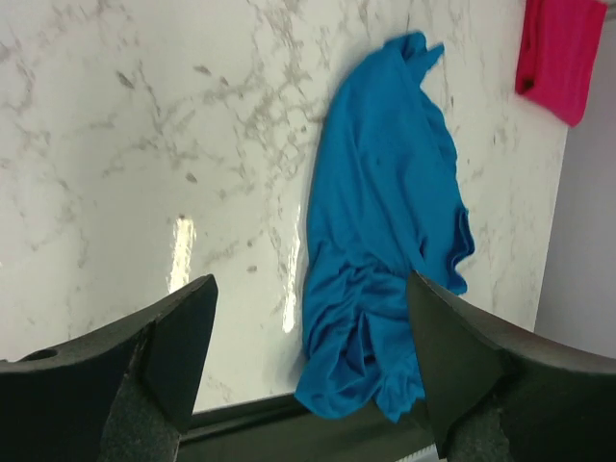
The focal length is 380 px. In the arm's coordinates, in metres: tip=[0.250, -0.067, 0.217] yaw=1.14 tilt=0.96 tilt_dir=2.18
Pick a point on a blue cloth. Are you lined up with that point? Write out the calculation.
Blue cloth: at (388, 214)
Spot straight below the gripper: (167, 236)
Offset right in the picture ≈ 0.257 m
Offset up in the picture ≈ 0.011 m
Picture right, in the arm's axes = (cos(yaw), sin(yaw)) = (cos(1.14), sin(1.14)) = (0.418, 0.909)
Picture up, in the arm's axes = (-sin(yaw), cos(yaw)) = (-0.909, 0.418)
Move = offset right × picture right + offset up × picture up = 0.257 × (0.418, 0.909) + 0.011 × (-0.909, 0.418) = (0.097, 0.238) m
Target = tip + move = (0.250, -0.067) + (0.097, 0.238) = (0.347, 0.171) m
Distance to move = √(0.097² + 0.238²) = 0.257 m
Lined up (within 0.02 m)? 0.257 ≥ 0.02, so no
